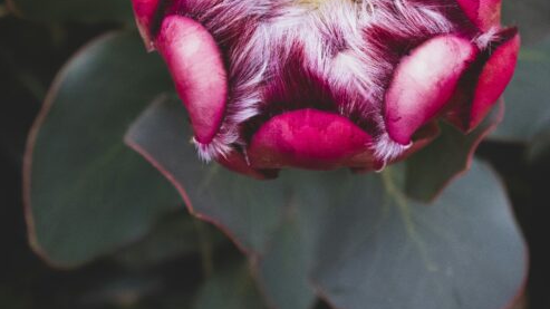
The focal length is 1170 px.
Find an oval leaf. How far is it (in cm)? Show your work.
Location: (94, 154)
Endpoints: (73, 264), (116, 34)
Span in the image = sqrt((116 - 73)**2 + (264 - 34)**2) = 234 px
Physical span ~ 6.5 cm
Depth = focal length * physical span / span in the image = 1170 * 6.5 / 234 = 32.5 cm
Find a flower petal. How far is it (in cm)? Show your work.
Location: (195, 74)
Endpoints: (177, 15), (213, 138)
Span in the image = sqrt((213 - 177)**2 + (138 - 15)**2) = 128 px
Physical span ~ 2.7 cm
Depth = focal length * physical span / span in the image = 1170 * 2.7 / 128 = 24.7 cm
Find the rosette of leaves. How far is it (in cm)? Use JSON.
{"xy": [327, 222], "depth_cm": 32.0}
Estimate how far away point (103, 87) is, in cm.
32.0
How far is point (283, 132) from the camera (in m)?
0.245
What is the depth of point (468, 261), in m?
0.310
